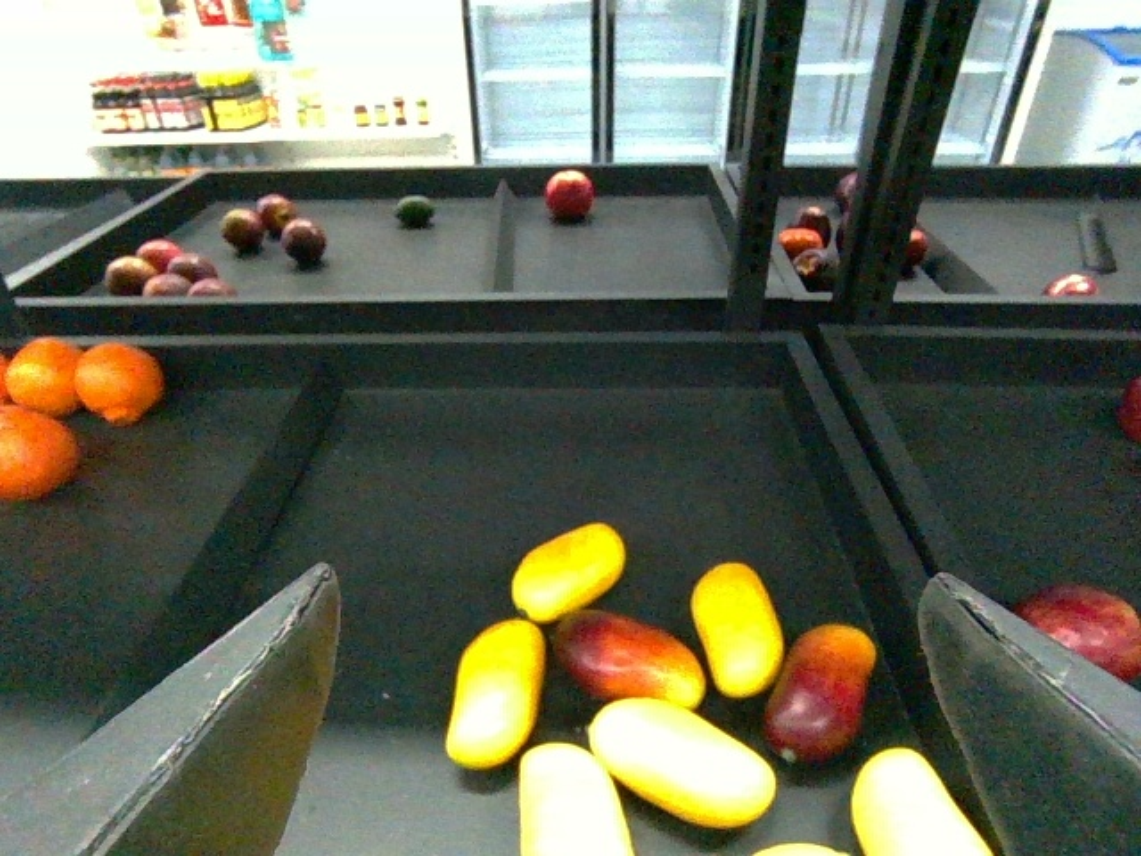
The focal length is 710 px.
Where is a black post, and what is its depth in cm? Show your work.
Position in the image: (904, 138)
Edges: (862, 146), (930, 166)
Apparent span = √((930 − 862)² + (166 − 146)²) = 71 px
True span ≈ 7.9 cm
Distance = focal length × true span ÷ apparent span = 710 × 7.9 ÷ 71 = 79.0 cm
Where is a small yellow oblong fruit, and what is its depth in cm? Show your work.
Position in the image: (671, 758)
Edges: (599, 713), (764, 812)
Apparent span = √((764 − 599)² + (812 − 713)²) = 192 px
True span ≈ 11.9 cm
Distance = focal length × true span ÷ apparent span = 710 × 11.9 ÷ 192 = 44.0 cm
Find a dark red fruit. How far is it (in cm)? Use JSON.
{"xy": [303, 239], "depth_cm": 118.5}
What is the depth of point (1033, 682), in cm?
7.8
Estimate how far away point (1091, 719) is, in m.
0.07
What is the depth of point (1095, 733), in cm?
7.0
